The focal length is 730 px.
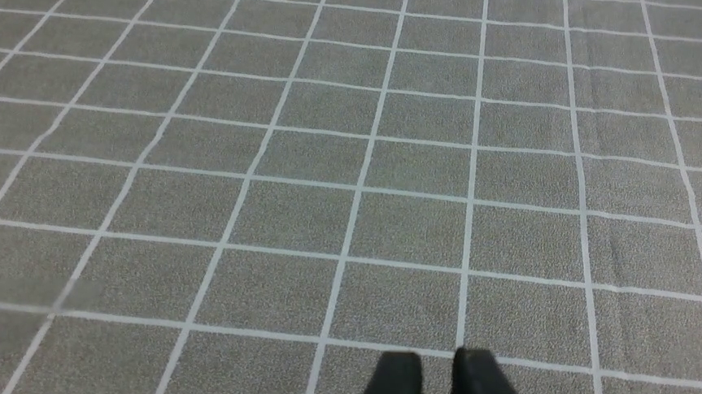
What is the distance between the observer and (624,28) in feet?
1.41

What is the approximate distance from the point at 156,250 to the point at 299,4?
207mm

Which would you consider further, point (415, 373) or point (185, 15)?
point (185, 15)

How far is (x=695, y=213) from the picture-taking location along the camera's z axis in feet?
1.02

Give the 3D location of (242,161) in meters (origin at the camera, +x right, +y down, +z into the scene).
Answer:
(-0.048, -0.016, 0.335)

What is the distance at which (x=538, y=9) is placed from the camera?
1.454 ft

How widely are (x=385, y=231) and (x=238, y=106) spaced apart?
111mm

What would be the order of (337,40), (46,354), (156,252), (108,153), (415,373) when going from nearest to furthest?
(415,373) < (46,354) < (156,252) < (108,153) < (337,40)

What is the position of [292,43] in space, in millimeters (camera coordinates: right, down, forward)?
(-32, -85, 411)

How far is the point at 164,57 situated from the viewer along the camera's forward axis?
397 millimetres

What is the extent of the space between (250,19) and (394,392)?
0.36 m

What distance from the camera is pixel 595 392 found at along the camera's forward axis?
244 millimetres

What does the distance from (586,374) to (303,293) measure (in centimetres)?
10.6

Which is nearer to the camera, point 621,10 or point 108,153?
point 108,153

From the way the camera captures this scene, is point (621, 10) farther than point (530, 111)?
Yes

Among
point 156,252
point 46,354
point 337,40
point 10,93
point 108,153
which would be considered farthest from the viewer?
point 337,40

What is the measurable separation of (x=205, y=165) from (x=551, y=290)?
16.0 centimetres

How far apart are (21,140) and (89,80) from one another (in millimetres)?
52

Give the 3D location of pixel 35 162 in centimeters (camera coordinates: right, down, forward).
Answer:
(-13.7, -1.5, 33.4)

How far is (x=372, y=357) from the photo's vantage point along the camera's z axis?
0.839ft

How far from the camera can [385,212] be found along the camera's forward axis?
310mm

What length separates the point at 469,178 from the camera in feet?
1.07

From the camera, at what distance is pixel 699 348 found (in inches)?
10.12
